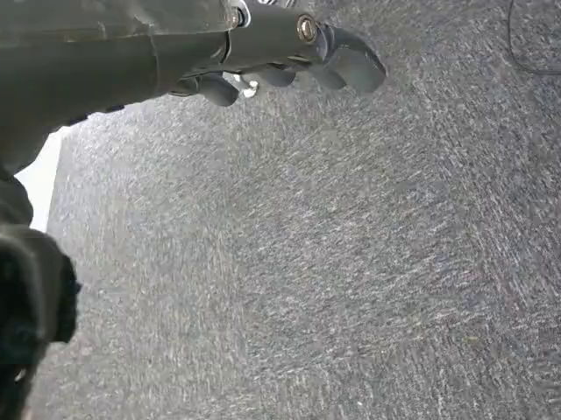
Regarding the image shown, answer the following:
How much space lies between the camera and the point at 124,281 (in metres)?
1.229

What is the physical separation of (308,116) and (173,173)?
52.8 centimetres

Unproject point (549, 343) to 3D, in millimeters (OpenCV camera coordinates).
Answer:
(349, 174, 469)

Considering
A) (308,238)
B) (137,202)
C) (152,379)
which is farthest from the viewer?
(137,202)

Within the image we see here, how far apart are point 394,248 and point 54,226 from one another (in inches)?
65.20

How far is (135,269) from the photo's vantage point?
1.205 meters

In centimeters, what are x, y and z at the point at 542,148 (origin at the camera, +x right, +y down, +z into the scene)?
(38.8, -9.2, 53.8)

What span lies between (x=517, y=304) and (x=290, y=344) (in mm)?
415

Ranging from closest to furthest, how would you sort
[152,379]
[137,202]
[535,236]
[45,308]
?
[45,308] < [535,236] < [152,379] < [137,202]

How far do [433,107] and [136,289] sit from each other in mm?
980

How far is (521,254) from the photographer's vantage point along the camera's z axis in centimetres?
51.7

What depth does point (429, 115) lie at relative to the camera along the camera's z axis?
0.674m

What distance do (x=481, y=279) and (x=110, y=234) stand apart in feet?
4.052

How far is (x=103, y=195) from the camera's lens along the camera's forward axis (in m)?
1.480

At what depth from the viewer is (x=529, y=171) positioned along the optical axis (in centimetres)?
54.1

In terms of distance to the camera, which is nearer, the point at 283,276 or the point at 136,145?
the point at 283,276

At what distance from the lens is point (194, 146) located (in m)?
1.159

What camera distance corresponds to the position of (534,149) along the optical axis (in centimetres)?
54.5

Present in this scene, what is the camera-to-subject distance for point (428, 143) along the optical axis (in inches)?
26.04

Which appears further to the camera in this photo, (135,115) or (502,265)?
(135,115)

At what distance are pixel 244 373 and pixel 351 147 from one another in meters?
0.531

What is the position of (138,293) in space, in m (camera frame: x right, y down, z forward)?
(-0.435, 0.256, 1.160)

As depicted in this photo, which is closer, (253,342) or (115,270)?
(253,342)
